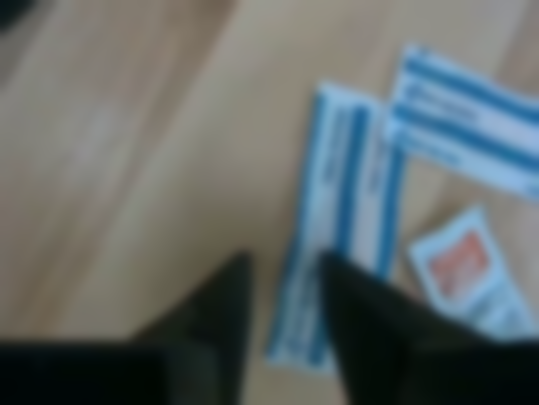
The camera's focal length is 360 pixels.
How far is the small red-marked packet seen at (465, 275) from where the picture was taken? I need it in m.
about 0.126 m
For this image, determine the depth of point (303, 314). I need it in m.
about 0.114 m
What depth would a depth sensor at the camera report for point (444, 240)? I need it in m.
about 0.125 m
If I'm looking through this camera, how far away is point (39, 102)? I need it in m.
about 0.098 m
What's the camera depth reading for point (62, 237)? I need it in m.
about 0.099 m
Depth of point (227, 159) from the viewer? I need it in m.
about 0.109 m
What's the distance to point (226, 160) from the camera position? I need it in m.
about 0.109 m
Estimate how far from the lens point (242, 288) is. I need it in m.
about 0.082 m
